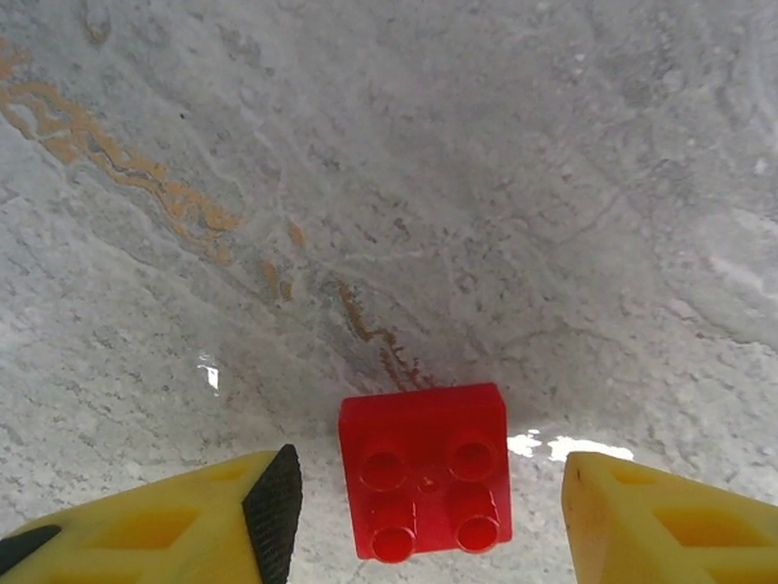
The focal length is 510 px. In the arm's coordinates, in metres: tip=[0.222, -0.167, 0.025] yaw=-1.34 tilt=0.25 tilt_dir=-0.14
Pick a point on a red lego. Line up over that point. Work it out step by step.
Red lego: at (423, 452)
Spot straight below the gripper: (426, 474)
Error right in the picture ≈ -0.001 m
Error up in the picture ≈ 0.004 m
Picture right, in the arm's axes = (cos(yaw), sin(yaw)) = (cos(-1.34), sin(-1.34)) = (0.229, -0.973)
Picture up, in the arm's axes = (-sin(yaw), cos(yaw)) = (0.973, 0.229)
Move = error right * picture right + error up * picture up = -0.001 * (0.229, -0.973) + 0.004 * (0.973, 0.229) = (0.004, 0.002) m
Goal = tip + move = (0.222, -0.167) + (0.004, 0.002) = (0.226, -0.165) m
Distance to move = sqrt(0.004^2 + 0.002^2) = 0.004 m
Already lined up (within 0.02 m)? 0.004 < 0.02, so yes
